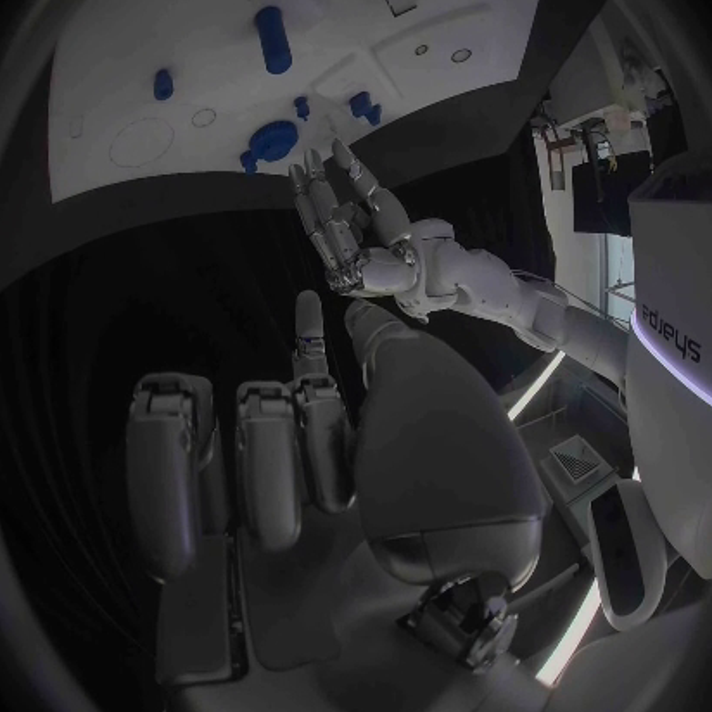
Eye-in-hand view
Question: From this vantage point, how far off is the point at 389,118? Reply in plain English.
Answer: The camera is separated from the point at 389,118 by 28.1 centimeters.

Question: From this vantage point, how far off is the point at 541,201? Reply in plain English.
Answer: The camera is separated from the point at 541,201 by 135.2 centimeters.

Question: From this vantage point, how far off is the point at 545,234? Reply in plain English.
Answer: The camera is separated from the point at 545,234 by 140.4 centimeters.

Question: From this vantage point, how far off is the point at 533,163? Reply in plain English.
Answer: The camera is separated from the point at 533,163 by 129.9 centimeters.

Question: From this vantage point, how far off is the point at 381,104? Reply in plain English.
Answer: The camera is separated from the point at 381,104 by 23.6 centimeters.

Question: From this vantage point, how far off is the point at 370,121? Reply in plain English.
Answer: The camera is separated from the point at 370,121 by 24.3 centimeters.

